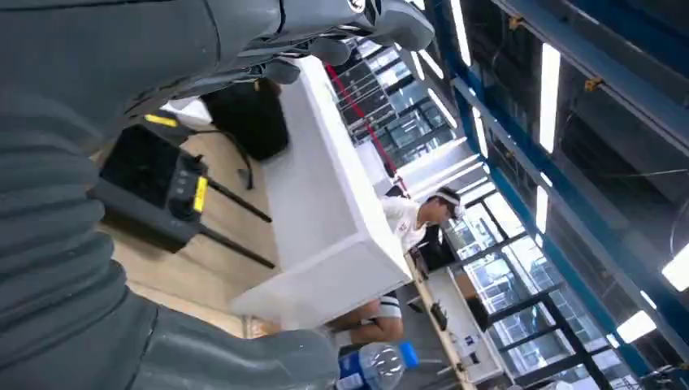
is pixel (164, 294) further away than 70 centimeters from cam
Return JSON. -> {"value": false}
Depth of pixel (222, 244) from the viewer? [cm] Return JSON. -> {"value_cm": 54.8}
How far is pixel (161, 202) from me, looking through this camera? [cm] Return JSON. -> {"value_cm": 40.3}
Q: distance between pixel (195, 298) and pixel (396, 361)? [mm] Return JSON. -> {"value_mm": 281}
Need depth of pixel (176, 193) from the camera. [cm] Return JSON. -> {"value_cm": 43.3}
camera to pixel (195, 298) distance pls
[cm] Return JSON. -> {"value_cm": 45.1}
